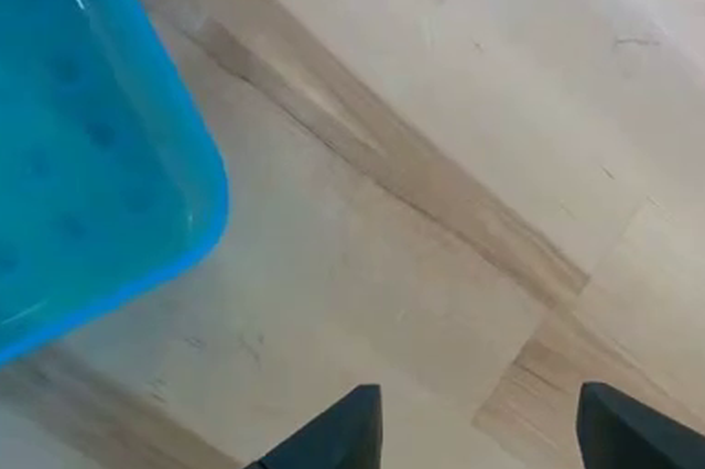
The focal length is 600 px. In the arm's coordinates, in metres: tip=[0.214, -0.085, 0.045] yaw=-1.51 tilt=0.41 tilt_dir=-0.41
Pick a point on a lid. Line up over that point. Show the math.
Lid: at (2, 189)
Spot straight below the gripper: (435, 385)
Gap right in the image: about -0.106 m
Gap up in the image: about 0.050 m
Image right, in the arm's axes = (cos(yaw), sin(yaw)) = (cos(-1.51), sin(-1.51)) = (0.061, -0.998)
Image up, in the arm's axes = (-sin(yaw), cos(yaw)) = (0.998, 0.061)
Move = gap right * image right + gap up * image up = -0.106 * (0.061, -0.998) + 0.050 * (0.998, 0.061) = (0.043, 0.109) m
Target = tip + move = (0.214, -0.085) + (0.043, 0.109) = (0.257, 0.024) m
Distance to move = sqrt(0.043^2 + 0.109^2) = 0.117 m
Lined up before moving (within 0.02 m)? 0.117 >= 0.02, so no
